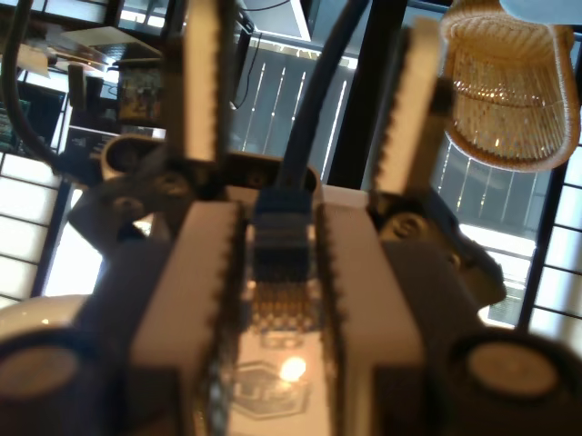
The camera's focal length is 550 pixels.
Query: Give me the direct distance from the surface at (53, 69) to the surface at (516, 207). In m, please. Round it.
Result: 1.99 m
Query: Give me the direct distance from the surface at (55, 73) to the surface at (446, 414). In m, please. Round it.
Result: 2.46 m
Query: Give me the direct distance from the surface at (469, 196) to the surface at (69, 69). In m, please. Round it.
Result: 1.75 m
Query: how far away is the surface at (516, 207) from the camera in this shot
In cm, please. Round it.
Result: 240 cm
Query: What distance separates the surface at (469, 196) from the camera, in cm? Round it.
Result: 251 cm
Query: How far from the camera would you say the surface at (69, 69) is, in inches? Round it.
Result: 83 in
